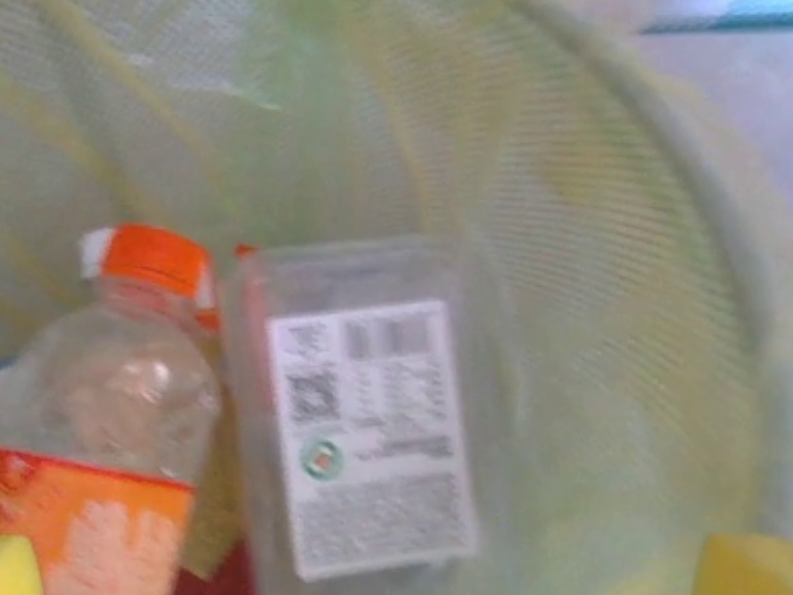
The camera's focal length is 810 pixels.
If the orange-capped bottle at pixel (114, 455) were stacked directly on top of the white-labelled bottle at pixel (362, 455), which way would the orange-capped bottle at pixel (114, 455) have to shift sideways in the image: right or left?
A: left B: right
B
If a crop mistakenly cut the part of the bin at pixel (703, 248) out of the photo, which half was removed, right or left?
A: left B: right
B
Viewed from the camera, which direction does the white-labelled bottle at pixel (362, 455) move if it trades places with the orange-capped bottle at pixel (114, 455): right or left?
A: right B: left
B
